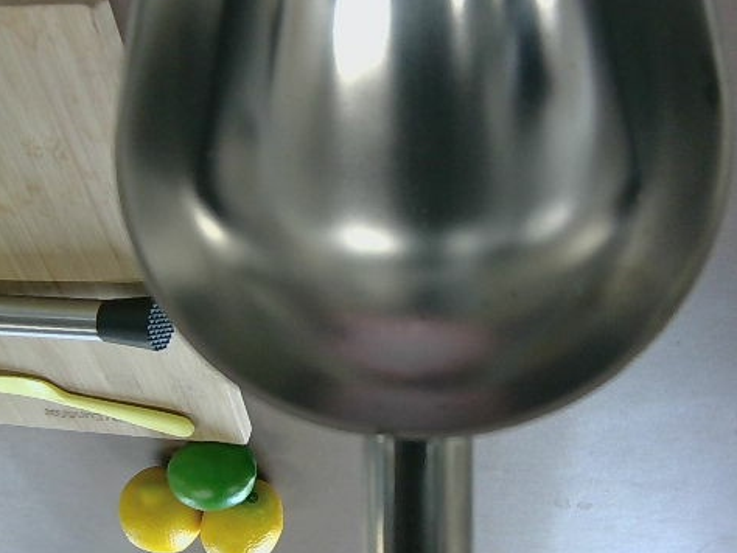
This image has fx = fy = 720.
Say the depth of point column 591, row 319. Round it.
Approx. 13 centimeters.
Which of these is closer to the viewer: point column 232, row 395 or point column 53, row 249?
Point column 53, row 249.
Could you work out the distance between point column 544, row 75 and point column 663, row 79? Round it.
Approx. 3 centimeters.
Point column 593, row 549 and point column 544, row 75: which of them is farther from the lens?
Point column 593, row 549.
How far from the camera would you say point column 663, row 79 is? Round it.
Approx. 13 centimeters.
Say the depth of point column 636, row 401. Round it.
Approx. 45 centimeters.
